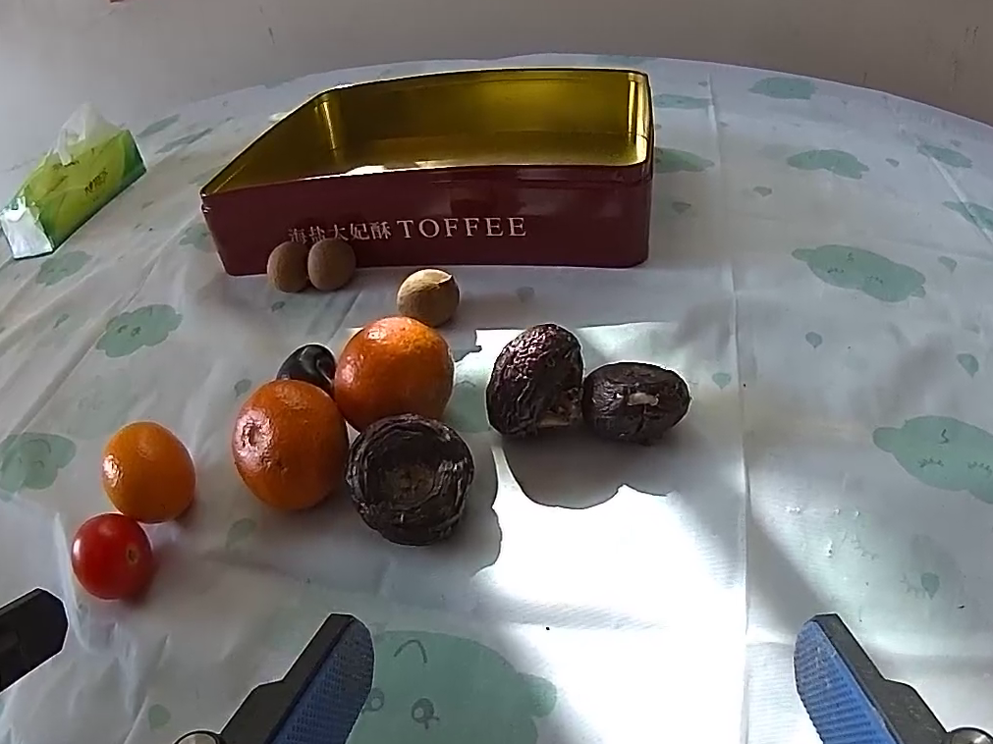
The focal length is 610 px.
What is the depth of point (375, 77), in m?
0.52
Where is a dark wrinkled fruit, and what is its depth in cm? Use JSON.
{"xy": [411, 466], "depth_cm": 16.8}
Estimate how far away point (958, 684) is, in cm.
14.4
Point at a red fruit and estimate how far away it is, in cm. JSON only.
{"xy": [110, 551], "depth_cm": 14.9}
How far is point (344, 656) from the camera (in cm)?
9.9
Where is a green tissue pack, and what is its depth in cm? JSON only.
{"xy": [110, 151], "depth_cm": 37.0}
